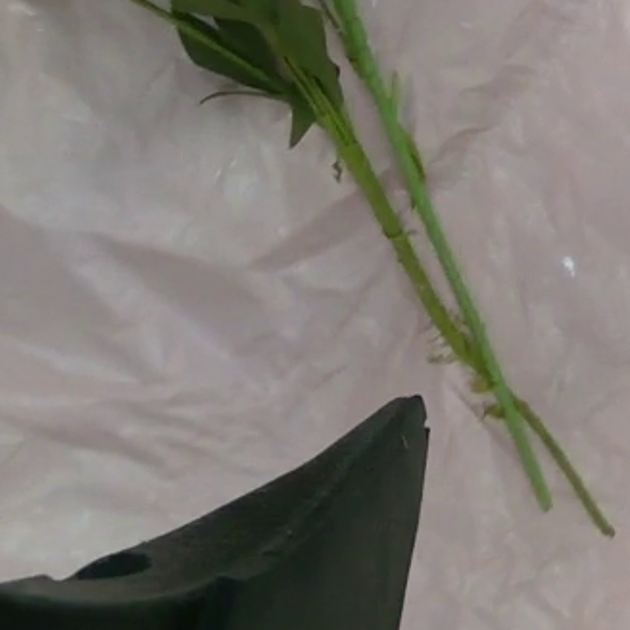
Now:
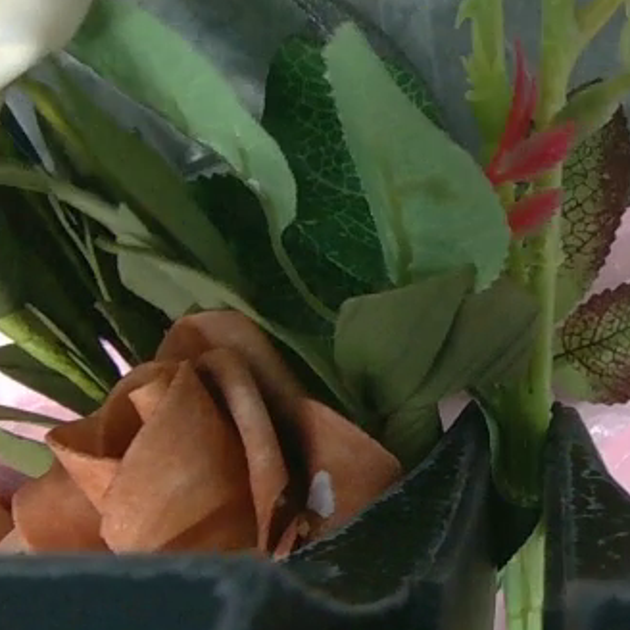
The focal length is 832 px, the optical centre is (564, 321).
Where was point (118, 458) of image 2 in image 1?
out of view
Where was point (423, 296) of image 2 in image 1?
out of view
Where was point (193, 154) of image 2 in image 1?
out of view
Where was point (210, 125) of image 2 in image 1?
out of view
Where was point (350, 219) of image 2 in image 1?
out of view
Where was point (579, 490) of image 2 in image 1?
on the gripper
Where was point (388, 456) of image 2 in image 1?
out of view
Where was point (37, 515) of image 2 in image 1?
out of view
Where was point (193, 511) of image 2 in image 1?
out of view
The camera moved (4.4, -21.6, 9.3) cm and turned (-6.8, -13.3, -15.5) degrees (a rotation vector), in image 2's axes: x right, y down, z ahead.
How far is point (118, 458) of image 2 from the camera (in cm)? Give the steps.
In image 1: out of view, so can't triangulate
Estimated depth ≈ 11.4 cm
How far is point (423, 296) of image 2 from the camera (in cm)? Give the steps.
In image 1: out of view, so can't triangulate
Estimated depth ≈ 11.5 cm
